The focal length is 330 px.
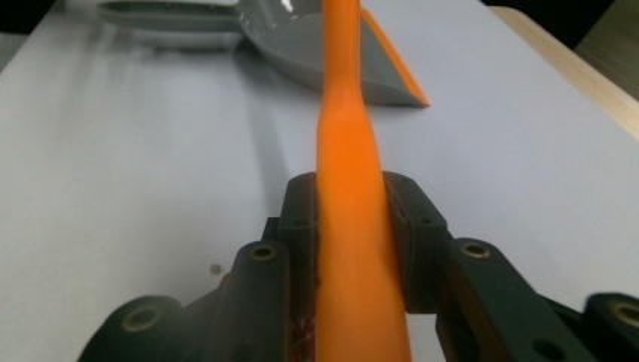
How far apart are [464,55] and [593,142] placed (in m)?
0.144

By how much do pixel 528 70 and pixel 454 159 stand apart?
18.2cm

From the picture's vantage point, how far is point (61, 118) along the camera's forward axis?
0.219m

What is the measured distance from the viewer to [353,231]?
0.084 meters

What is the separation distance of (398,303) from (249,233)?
11.6 cm

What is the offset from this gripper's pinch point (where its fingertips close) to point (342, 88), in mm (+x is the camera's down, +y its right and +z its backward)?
(-36, -1, 6)

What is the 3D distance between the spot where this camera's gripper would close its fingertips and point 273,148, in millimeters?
119

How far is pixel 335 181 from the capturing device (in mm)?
92

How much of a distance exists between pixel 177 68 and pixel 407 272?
10.34 inches

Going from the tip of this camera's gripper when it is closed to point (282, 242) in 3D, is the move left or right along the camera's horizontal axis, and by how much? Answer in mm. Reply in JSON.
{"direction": "left", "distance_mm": 17}

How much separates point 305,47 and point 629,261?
0.941 feet

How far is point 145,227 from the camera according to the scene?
17.3 centimetres

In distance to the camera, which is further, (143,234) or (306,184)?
(143,234)

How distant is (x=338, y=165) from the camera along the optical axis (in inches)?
3.70

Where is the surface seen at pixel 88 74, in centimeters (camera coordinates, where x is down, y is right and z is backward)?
(-8.2, -17.9, -25.2)

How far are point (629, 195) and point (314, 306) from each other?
0.268 metres

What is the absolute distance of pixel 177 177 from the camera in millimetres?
197

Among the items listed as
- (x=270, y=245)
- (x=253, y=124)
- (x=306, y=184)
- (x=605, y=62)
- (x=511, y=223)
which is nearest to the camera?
(x=270, y=245)

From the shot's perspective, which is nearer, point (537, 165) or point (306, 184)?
point (306, 184)

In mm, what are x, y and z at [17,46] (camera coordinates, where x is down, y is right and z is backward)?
(-113, -254, -275)

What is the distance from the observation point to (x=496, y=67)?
33.1 centimetres

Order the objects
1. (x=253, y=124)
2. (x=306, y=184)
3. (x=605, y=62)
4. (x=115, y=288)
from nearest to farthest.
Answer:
(x=306, y=184)
(x=115, y=288)
(x=253, y=124)
(x=605, y=62)

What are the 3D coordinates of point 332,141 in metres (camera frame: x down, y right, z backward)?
(-0.012, 0.004, -0.097)

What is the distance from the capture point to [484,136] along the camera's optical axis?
25.5 centimetres

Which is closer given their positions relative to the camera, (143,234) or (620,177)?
(143,234)

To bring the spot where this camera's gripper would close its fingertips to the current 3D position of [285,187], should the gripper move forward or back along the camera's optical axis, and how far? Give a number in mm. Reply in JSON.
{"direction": "forward", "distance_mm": 88}

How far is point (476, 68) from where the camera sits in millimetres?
324
